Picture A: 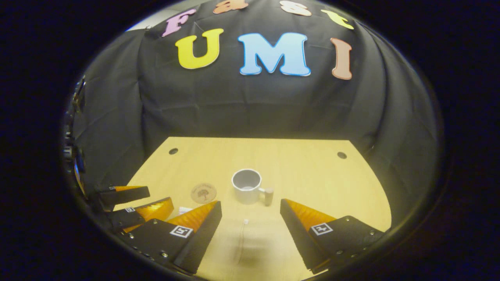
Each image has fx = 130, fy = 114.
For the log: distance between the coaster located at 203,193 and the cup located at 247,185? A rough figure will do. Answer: roughly 5 inches
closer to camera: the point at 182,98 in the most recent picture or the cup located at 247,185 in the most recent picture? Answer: the cup located at 247,185 in the most recent picture
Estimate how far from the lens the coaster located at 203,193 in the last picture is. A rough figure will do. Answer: roughly 14 inches
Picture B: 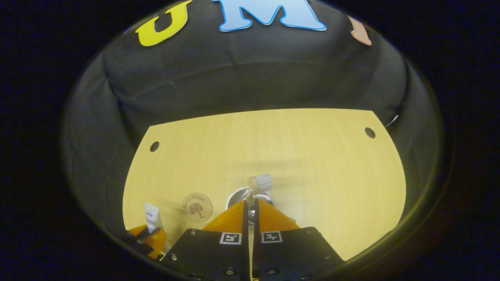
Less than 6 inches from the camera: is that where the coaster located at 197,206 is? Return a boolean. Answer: false
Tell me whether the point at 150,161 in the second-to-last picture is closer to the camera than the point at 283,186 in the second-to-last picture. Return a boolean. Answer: false
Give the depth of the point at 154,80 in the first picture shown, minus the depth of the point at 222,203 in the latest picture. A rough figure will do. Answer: 11 inches
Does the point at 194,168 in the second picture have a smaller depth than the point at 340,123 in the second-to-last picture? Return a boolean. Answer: true
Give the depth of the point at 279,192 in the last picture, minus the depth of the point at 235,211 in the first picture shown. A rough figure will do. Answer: -2 inches
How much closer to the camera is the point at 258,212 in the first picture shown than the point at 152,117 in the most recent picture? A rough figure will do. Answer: 11 inches
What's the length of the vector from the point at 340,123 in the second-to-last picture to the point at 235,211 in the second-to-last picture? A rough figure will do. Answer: roughly 28 inches
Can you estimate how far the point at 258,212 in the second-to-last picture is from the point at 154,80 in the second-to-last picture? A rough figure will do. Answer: roughly 40 inches
